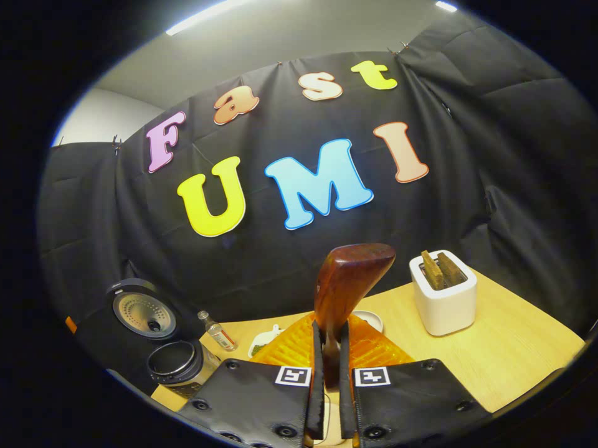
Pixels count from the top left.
Query: Give me the range from the camera to the chopstick holder @ x=445, y=302. Use centimetres. Round it. Tell me briefly.
Result: Around 30 cm.
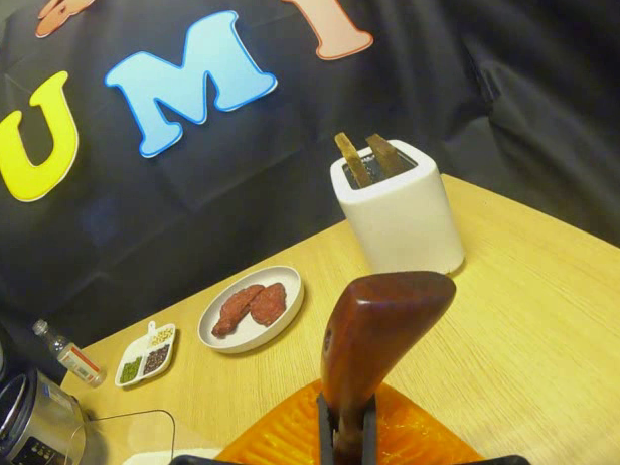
Query: Give me the range from the camera to the small divided dish @ x=145, y=357. Use centimetres. Round it. Tell me briefly.
Result: Around 53 cm.
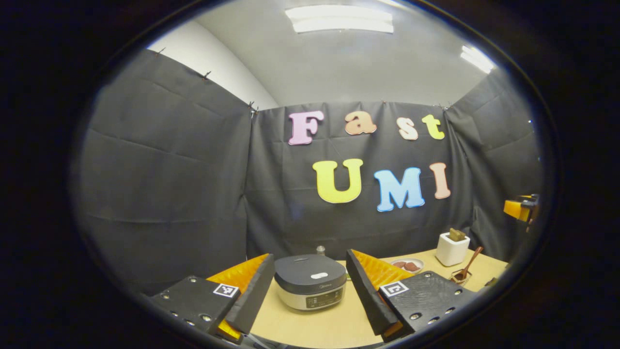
Query: Give me the range from the camera to the surface at x=237, y=118. Use centimetres. Round it. Tell me briefly.
Result: Around 121 cm.
